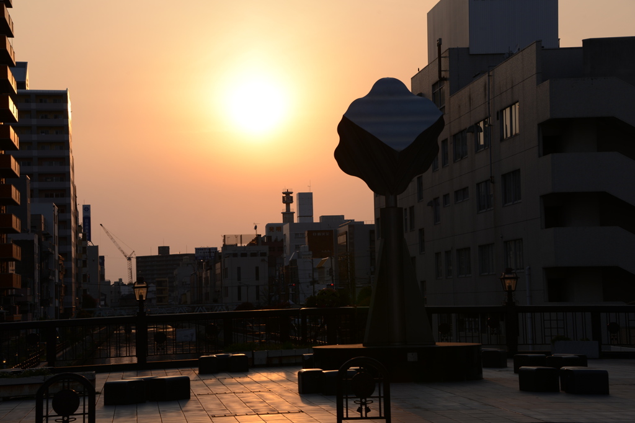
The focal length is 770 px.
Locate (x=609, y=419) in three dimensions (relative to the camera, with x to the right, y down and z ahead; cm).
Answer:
(442, 315, 1166)

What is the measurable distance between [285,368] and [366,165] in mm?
6601

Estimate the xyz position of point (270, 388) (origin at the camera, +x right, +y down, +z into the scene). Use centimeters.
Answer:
(-103, 390, 1698)

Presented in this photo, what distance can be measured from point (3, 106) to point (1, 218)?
8.76 m

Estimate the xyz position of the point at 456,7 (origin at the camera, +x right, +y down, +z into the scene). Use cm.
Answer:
(1115, -1631, 6175)

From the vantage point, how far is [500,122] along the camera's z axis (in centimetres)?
4959

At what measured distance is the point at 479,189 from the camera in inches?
2103

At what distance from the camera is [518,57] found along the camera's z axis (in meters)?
46.5

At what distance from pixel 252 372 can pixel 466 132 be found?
37.8m

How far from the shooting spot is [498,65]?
1924 inches

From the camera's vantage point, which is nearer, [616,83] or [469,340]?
[616,83]

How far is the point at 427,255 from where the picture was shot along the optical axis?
62.4 metres

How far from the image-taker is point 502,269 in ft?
163

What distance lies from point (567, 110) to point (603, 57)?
5.82 m

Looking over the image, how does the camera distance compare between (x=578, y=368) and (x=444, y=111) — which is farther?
(x=444, y=111)

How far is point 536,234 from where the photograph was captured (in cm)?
4500

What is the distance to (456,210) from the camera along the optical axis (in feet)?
186

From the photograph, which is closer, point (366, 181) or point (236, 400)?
point (236, 400)

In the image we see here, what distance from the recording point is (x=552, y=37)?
6050 cm

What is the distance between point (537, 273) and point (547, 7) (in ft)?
84.2

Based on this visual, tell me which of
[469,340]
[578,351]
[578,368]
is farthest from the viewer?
[469,340]

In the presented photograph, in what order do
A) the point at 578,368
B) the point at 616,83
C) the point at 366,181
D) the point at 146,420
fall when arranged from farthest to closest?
the point at 616,83 → the point at 366,181 → the point at 578,368 → the point at 146,420

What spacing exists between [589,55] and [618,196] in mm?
9268
